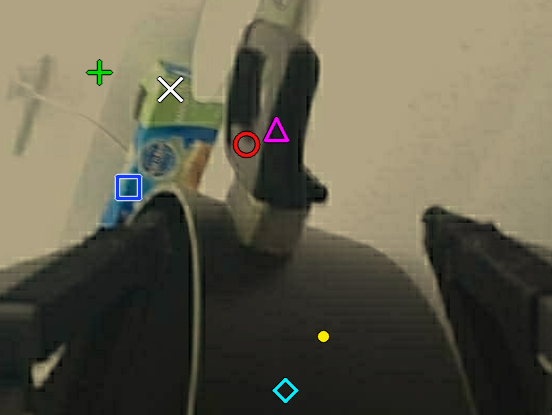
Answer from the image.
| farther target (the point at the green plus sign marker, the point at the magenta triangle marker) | The point at the green plus sign marker |
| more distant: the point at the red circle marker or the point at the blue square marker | The point at the blue square marker |
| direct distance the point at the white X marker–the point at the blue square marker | 11.2 cm |
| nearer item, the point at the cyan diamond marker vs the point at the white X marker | The point at the cyan diamond marker |
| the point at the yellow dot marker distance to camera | 22.2 cm |
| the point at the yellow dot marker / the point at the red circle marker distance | 7.9 cm |
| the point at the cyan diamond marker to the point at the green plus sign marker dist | 63.6 cm |
